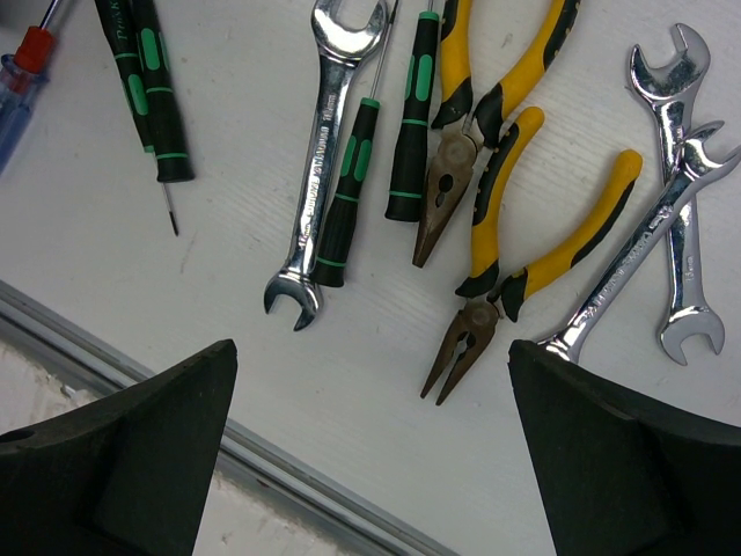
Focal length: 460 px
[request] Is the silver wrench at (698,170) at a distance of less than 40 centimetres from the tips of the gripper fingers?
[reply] yes
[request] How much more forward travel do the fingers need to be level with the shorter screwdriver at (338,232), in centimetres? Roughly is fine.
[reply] 10 centimetres ahead.
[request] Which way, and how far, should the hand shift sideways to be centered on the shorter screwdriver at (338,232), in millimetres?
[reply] My estimate is 17 millimetres left.
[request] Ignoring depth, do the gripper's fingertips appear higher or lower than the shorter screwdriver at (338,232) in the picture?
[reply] In the picture, the gripper's fingertips appear lower than the shorter screwdriver at (338,232).
